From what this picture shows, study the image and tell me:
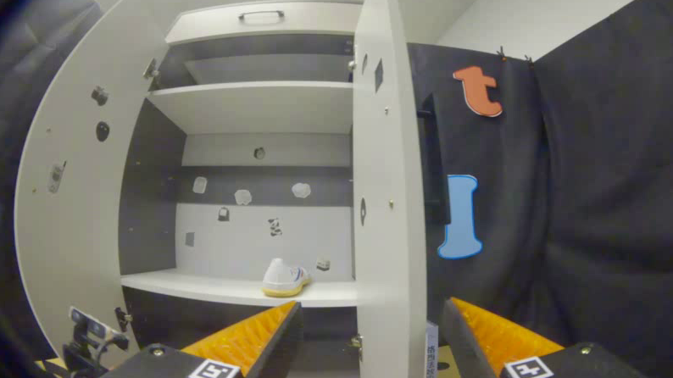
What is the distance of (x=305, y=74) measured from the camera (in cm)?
70.2

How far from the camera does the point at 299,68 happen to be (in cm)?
67.2

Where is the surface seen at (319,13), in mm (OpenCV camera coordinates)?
(-58, -487, 542)

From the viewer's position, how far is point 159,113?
0.55m

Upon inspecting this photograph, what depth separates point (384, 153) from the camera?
25.3 centimetres

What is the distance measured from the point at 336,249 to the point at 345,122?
1.225 ft

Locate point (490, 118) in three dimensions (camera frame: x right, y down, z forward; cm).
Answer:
(57.6, -31.2, 88.3)

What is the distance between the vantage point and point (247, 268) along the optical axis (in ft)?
2.18

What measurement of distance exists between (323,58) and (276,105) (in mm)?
192

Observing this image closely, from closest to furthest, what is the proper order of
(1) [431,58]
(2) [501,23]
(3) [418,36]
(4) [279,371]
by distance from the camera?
(4) [279,371] → (1) [431,58] → (2) [501,23] → (3) [418,36]

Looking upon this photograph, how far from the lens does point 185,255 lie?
656 mm

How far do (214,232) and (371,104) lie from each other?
1.898 feet

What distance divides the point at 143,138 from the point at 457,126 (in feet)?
3.15

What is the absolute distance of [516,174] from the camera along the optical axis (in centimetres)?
82.2

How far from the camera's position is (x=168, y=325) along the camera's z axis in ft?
1.74

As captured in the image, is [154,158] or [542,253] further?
[542,253]

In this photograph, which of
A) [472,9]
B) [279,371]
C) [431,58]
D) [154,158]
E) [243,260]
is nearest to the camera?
[279,371]

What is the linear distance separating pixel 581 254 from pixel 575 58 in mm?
889

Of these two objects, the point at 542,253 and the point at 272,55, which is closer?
the point at 272,55

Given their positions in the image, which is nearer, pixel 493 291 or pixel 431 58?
pixel 493 291

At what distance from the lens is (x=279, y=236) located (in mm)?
691

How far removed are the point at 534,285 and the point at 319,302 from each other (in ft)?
2.84

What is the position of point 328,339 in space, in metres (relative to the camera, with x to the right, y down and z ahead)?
(-0.034, 0.434, 0.599)
